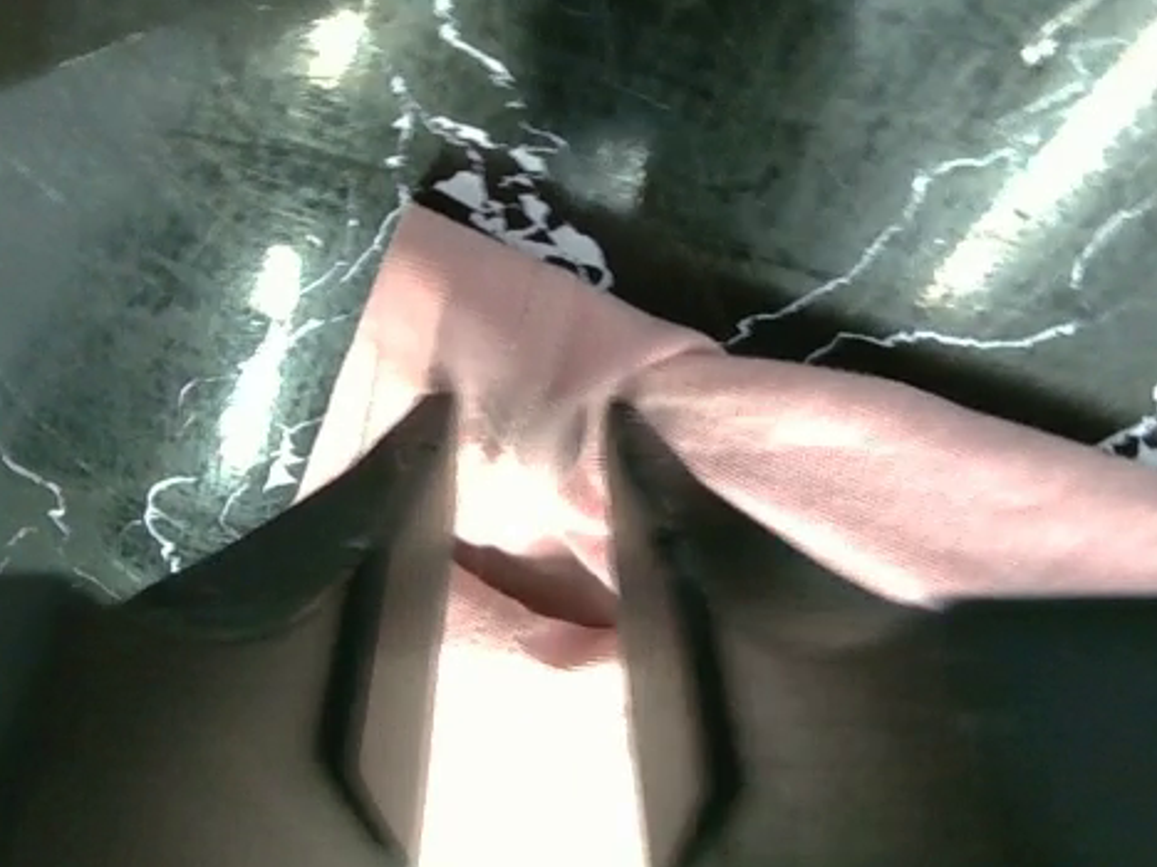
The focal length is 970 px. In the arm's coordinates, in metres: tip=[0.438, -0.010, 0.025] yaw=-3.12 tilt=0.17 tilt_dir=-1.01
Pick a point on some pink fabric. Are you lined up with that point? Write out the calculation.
Pink fabric: pixel (930, 499)
Spot straight below the gripper: (529, 421)
Error right in the picture ≈ 0.062 m
Error up in the picture ≈ -0.004 m
Picture right, in the arm's axes = (cos(yaw), sin(yaw)) = (cos(-3.12), sin(-3.12)) = (-1.000, -0.022)
Picture up, in the arm's axes = (-sin(yaw), cos(yaw)) = (0.022, -1.000)
Move = error right × picture right + error up × picture up = 0.062 × (-1.000, -0.022) + (-0.004) × (0.022, -1.000) = (-0.062, 0.003) m
New position = tip + move = (0.438, -0.010) + (-0.062, 0.003) = (0.376, -0.007) m
Length of the move = √((-0.062)² + 0.003²) = 0.062 m
Lined up (within 0.02 m)? 0.062 ≥ 0.02, so no
